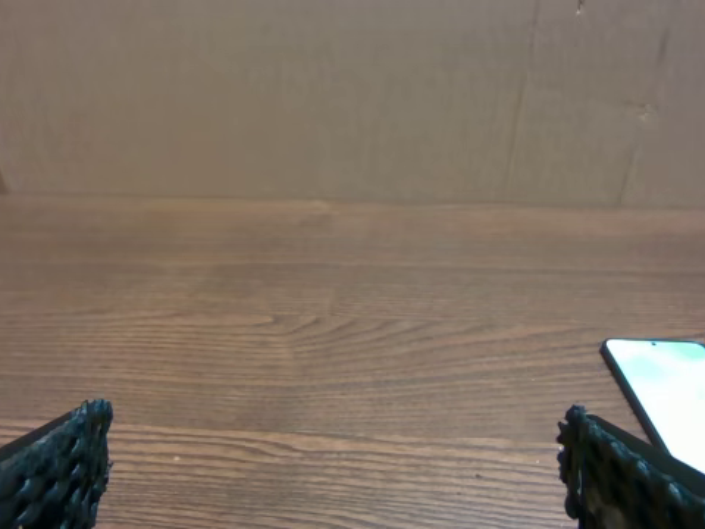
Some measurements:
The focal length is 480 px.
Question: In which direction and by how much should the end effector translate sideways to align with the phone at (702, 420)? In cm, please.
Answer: right 22.8

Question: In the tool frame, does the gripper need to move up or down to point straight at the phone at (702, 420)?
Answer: down

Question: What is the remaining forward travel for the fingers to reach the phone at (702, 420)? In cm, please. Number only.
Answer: 15.4

